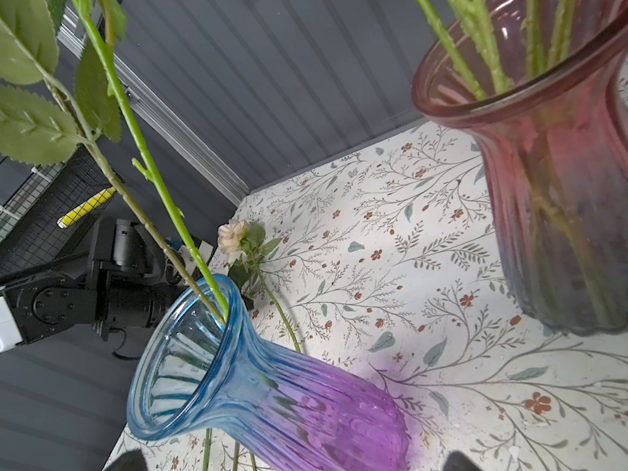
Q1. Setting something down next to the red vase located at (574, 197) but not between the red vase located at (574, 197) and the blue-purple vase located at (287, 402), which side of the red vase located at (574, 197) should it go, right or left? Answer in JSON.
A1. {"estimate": "right"}

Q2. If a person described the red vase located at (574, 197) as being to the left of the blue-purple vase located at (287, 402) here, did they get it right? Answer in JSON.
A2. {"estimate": "no"}

